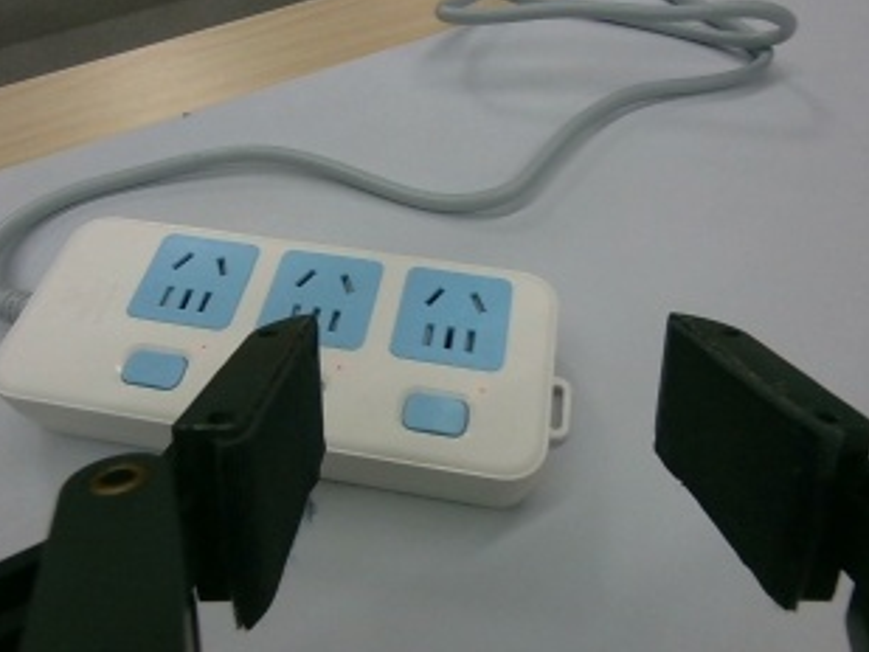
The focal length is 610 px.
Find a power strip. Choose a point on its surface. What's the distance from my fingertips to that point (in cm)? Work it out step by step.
Where the fingertips would meet: at (493, 355), depth ≈ 11.4 cm
Power strip: at (448, 397), depth ≈ 17.4 cm
Forward = object depth − fingertip depth = 17.4 − 11.4 = 6.0 cm
Right of the fingertips ≈ -0.8 cm
Down from the fingertips ≈ 1.6 cm
Distance = √(forward² + right² + down²) = √(6.0² + (-0.8)² + 1.6²) = 6.3 cm
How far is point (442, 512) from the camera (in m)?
0.185
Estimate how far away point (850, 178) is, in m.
0.267
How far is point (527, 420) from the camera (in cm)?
17.1
